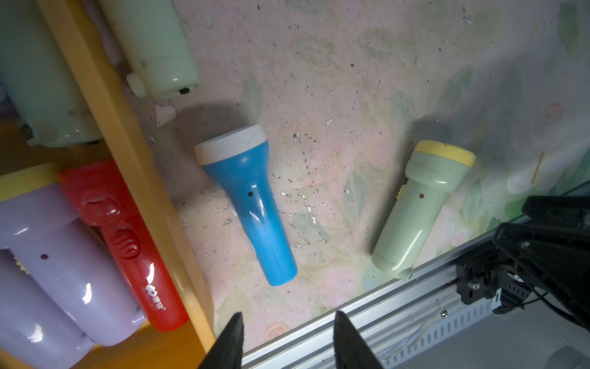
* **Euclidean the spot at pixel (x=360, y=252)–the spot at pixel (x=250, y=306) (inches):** 5.0
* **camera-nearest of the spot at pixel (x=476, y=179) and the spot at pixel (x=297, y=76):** spot at pixel (x=297, y=76)
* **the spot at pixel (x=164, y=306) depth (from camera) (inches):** 5.7
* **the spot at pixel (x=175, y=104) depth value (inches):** 5.8
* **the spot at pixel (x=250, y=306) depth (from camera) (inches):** 8.2
